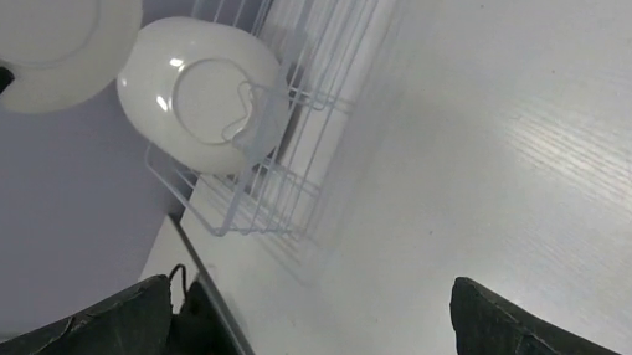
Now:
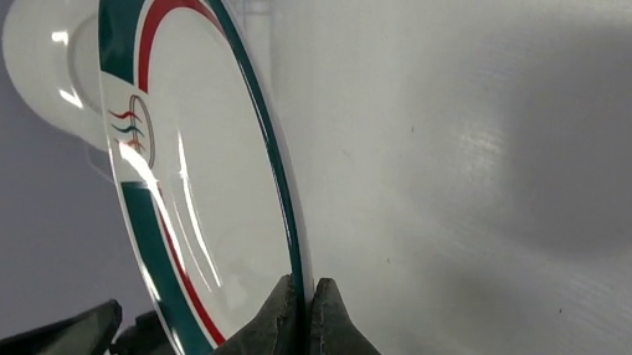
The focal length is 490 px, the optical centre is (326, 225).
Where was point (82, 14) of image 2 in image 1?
[200, 56]
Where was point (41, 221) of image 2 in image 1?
[70, 190]
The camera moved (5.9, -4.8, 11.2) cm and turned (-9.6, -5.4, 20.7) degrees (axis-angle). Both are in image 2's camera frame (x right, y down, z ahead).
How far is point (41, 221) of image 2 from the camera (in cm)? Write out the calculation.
Match in image 1: (70, 190)
Lens distortion: small
Corrected for the turn = (70, 190) rotated by (9.6, 5.4, -20.7) degrees = (113, 194)
Shift in x = 113 - 41 = 72 px
Pixels from centre = 113 - 326 = -213 px
Depth = (focal length * move right - pixels from centre * move ahead) / shift = (490 * 5.9 - (-213) * 11.2) / 72 = (2891 - (-2385.6)) / 72 = 5276.6 / 72 = 73.3 cm
